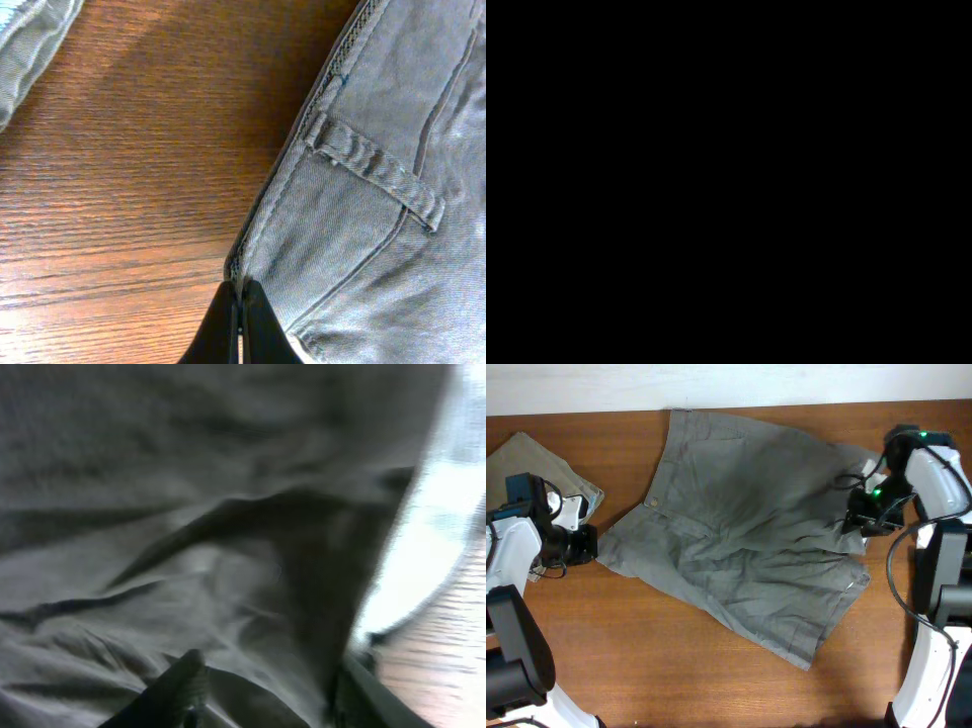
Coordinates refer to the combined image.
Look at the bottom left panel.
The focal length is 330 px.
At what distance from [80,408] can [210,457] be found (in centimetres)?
5.1

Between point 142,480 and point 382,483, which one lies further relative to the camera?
point 142,480

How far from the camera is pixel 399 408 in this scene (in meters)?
0.086

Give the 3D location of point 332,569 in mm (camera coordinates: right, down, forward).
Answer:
(33, 9, 118)

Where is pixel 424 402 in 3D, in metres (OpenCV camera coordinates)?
(0.048, -0.038, 0.083)

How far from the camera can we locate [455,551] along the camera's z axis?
0.099 metres

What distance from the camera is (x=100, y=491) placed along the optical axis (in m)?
0.136

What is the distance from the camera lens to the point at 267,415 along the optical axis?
9.9cm

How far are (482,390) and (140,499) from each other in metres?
0.115

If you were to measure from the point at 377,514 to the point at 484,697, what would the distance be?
9.1 cm

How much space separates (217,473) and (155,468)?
0.025 m

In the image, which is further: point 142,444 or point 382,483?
point 142,444

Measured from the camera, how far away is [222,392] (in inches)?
3.93

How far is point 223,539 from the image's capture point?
12.7cm

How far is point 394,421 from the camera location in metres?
0.088

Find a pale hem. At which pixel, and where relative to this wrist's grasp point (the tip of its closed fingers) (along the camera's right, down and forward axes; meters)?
(451,516), offset (0.057, -0.044, 0.000)

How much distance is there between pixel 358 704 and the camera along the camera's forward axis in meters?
0.065

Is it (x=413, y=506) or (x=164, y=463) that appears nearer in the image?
(x=413, y=506)
